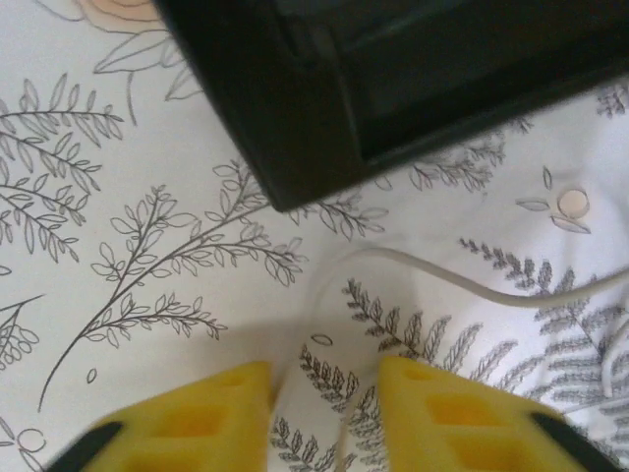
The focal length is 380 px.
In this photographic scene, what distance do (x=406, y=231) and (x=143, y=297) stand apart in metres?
0.065

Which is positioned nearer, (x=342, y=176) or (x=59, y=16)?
(x=342, y=176)

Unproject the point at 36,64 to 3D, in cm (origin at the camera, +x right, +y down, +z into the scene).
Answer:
(-6.4, -3.9, 8.6)

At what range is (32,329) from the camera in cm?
9.3

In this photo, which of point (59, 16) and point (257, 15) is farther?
point (59, 16)

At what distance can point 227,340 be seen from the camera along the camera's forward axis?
3.66 inches

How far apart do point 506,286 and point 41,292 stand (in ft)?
0.369

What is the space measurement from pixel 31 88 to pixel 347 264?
0.273ft

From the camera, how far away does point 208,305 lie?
0.302 ft

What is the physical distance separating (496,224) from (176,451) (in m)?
0.080

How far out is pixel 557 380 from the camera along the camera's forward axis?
94mm

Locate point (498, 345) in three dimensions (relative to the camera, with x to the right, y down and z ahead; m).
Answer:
(0.044, 0.027, 0.093)

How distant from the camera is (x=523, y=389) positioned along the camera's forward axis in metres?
0.094

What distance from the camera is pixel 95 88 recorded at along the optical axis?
0.285ft

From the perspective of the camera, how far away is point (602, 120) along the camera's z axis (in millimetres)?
87

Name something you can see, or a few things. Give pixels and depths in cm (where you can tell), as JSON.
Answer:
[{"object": "white cable", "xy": [472, 285]}, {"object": "black bin", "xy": [295, 98], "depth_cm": 4.3}]

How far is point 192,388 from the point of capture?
0.250 feet

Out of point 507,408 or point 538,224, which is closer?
point 507,408
